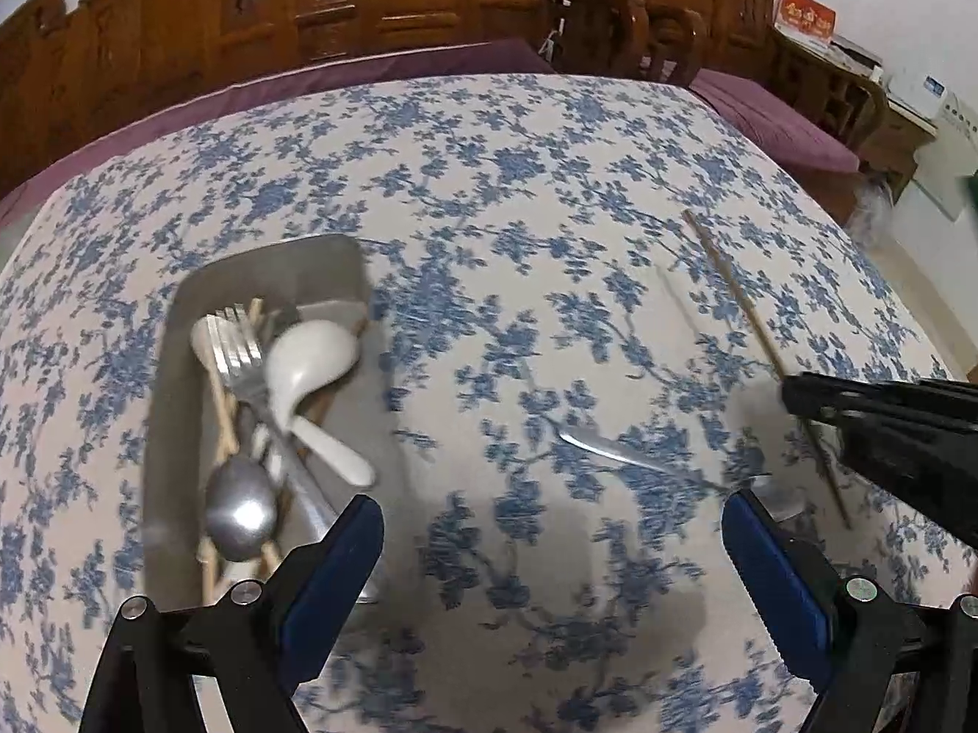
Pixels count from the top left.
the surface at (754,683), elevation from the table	0.000 m
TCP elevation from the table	0.087 m
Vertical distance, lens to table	0.213 m
